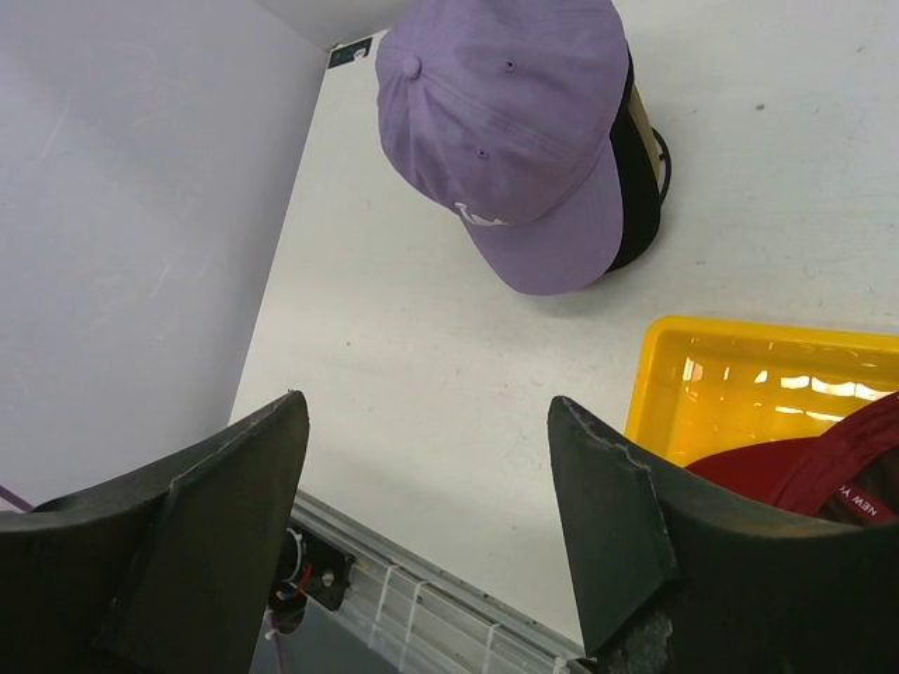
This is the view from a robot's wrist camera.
Measure the sideways offset of the yellow tray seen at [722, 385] from the jaws. No need to be exact.
=> Right 22cm
fingers to the lavender hat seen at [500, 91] how far
No need to be exact.
=> About 27cm
How far is the yellow tray from where the picture was taken? No need to be exact.
=> About 44cm
